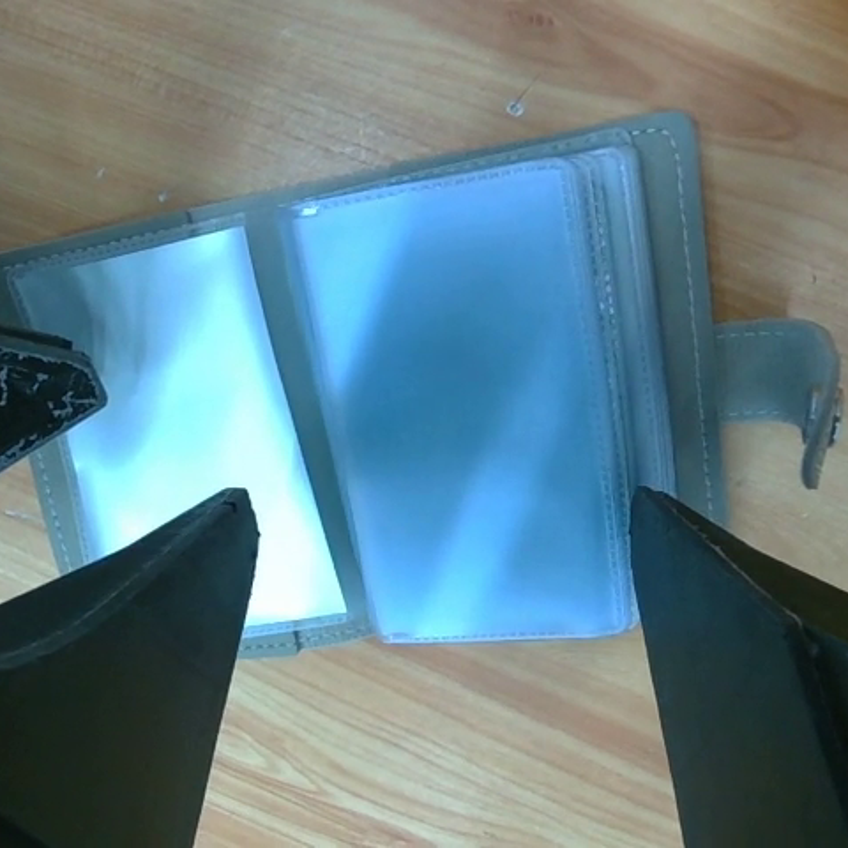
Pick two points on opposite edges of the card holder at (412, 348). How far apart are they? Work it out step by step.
Real size ≈ 18.1 cm
Edge pixels: (39, 495), (825, 334)
Size in the image = √((825 − 39)² + (495 − 334)²) = 802 px
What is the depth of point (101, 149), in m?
0.160
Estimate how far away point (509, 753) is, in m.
0.193
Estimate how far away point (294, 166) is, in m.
0.155
